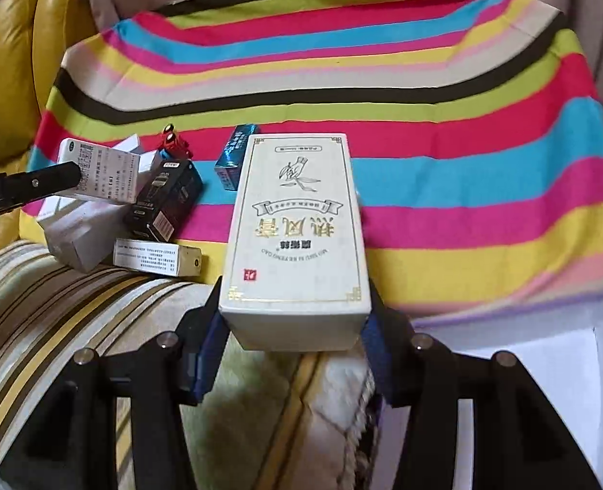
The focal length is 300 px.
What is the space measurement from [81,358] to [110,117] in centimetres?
54.0

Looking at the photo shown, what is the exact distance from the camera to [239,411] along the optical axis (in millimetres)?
120

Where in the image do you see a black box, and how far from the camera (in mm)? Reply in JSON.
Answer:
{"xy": [164, 200], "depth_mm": 240}

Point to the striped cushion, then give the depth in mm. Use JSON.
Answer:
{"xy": [64, 292], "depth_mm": 176}

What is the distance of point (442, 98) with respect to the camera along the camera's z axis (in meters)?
0.321

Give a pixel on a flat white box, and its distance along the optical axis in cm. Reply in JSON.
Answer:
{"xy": [156, 255], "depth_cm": 20.9}

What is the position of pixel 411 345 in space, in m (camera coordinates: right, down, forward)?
(0.032, 0.030, 0.079)

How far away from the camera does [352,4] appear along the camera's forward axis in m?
0.453

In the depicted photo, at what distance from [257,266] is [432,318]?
0.474 feet

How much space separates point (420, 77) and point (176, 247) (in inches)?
15.55

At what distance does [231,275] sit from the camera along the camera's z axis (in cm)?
10.4

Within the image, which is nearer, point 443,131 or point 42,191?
point 42,191

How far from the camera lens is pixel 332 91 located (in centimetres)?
36.8

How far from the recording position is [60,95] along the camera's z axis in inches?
14.00

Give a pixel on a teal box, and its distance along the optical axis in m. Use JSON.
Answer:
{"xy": [236, 151], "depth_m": 0.269}

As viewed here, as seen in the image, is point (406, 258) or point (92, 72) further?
point (92, 72)

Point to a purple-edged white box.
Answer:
(581, 359)

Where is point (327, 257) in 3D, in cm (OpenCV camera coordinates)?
(0.9, 0.5, 10.4)

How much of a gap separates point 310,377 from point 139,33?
28.76 inches

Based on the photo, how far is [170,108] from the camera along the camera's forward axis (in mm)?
418

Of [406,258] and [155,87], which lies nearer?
[406,258]

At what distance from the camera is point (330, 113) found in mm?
337
